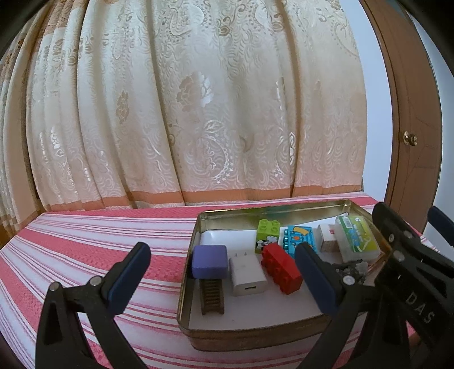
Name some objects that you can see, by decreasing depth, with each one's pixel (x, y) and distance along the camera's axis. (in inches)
- metal tray: [247, 218]; 11.2 in
- green toy brick: [268, 232]; 8.8 in
- blue toy brick: [294, 235]; 8.7 in
- small white box: [329, 242]; 8.2 in
- purple block: [209, 261]; 7.0 in
- white power adapter: [248, 277]; 6.8 in
- red toy brick: [284, 271]; 6.5 in
- clear plastic container: [356, 241]; 6.4 in
- brown plastic part: [211, 294]; 6.2 in

